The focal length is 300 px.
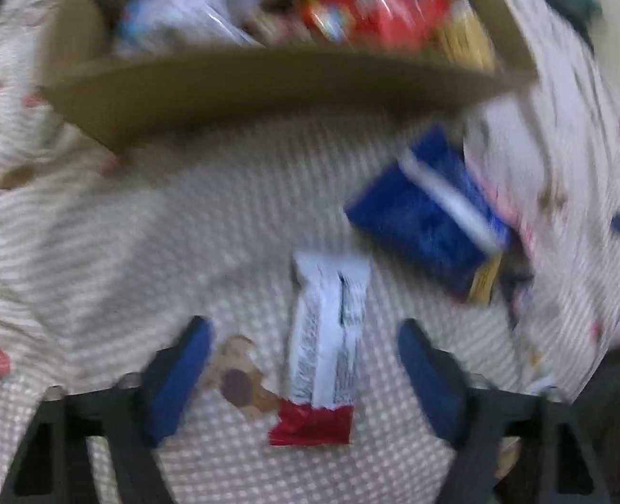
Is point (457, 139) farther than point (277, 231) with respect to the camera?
Yes

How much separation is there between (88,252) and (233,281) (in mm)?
78

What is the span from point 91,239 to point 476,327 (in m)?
0.227

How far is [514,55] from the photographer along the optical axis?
140mm

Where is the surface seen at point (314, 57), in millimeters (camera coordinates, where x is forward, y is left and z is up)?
(95, -2, 74)

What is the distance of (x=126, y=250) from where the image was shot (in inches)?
4.76

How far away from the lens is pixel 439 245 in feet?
0.466

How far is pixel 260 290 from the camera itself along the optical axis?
0.462 feet

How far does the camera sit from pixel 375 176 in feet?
0.523

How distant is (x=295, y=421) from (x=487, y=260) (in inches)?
4.90

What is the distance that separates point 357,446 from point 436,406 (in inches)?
3.22

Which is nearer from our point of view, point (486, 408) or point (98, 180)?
point (486, 408)

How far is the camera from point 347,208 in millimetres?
157

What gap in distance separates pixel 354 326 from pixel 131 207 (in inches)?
4.98

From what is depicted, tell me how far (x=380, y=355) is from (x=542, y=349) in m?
0.134

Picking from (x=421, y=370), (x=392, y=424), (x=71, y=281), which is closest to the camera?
(x=421, y=370)

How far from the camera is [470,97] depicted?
154 millimetres

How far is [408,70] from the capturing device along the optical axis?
0.113 meters

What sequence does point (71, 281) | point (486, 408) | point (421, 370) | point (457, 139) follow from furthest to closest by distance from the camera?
point (457, 139) → point (71, 281) → point (421, 370) → point (486, 408)

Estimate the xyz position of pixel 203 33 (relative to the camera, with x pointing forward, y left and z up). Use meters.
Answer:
(0.100, 0.047, 0.098)

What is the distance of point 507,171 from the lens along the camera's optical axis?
0.190 meters

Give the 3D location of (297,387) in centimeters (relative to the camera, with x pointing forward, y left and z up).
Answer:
(12.9, 0.6, -6.4)

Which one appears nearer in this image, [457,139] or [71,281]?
[71,281]
